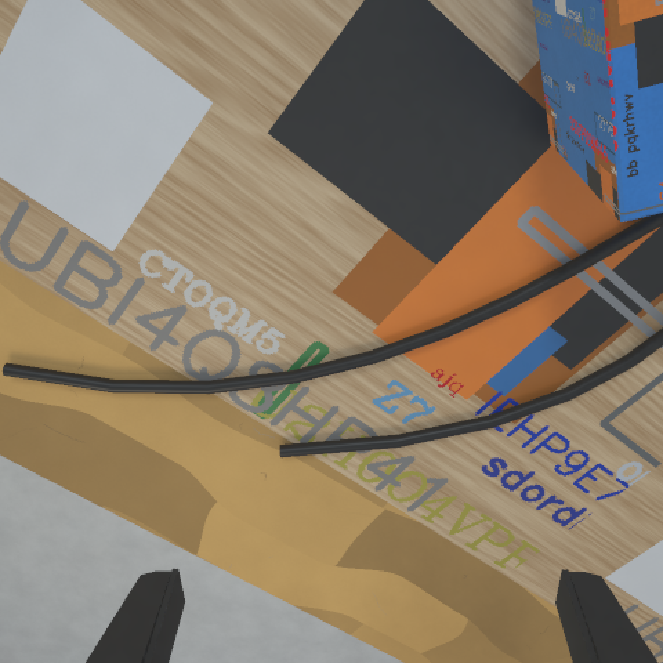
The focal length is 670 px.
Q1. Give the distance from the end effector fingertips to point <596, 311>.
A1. Approximately 14.8 cm

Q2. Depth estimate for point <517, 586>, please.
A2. Approximately 31.5 cm

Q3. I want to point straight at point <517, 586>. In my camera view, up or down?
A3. Down

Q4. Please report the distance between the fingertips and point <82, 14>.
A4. Approximately 17.7 cm

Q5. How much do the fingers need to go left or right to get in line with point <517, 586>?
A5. 7.3 cm right

